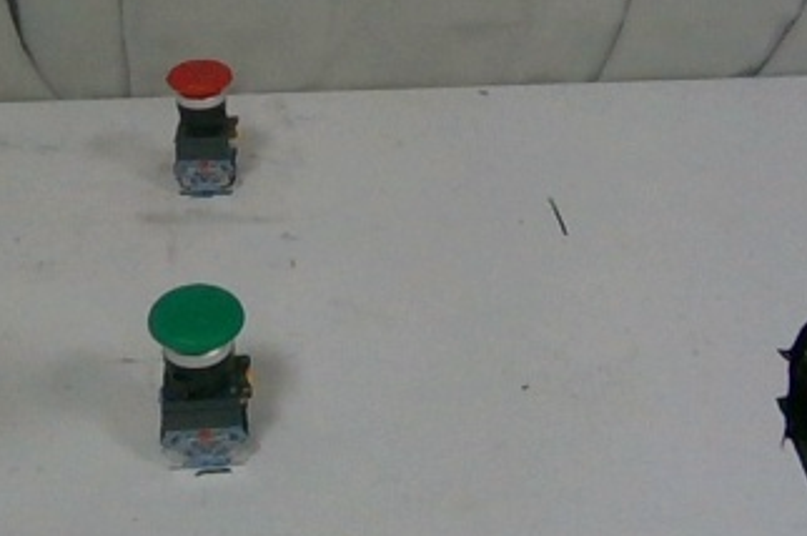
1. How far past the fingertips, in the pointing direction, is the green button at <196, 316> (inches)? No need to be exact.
9 in
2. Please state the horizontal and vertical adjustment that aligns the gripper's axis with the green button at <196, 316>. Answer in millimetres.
35 mm left, then 183 mm down
